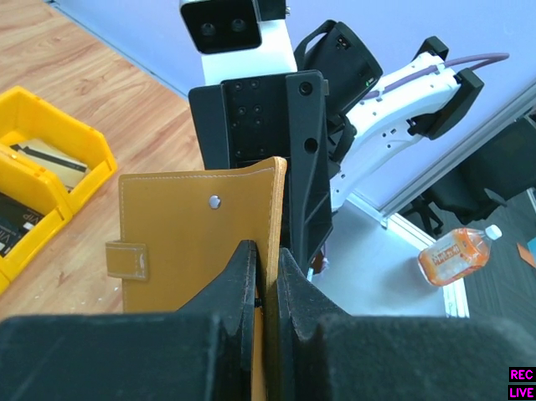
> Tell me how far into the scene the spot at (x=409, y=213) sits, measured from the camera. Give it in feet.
8.7 ft.
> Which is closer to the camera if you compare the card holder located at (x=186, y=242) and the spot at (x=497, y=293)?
The card holder located at (x=186, y=242).
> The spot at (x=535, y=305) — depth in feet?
10.1 ft.
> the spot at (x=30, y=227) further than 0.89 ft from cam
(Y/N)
Y.
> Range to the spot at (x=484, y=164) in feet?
8.0 ft.
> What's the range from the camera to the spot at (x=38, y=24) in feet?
2.5 ft.
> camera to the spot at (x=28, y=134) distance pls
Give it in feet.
1.9 ft.
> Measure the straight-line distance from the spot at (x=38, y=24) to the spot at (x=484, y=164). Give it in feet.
8.5 ft.
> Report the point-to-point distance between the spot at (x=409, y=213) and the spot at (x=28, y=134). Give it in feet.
8.3 ft.
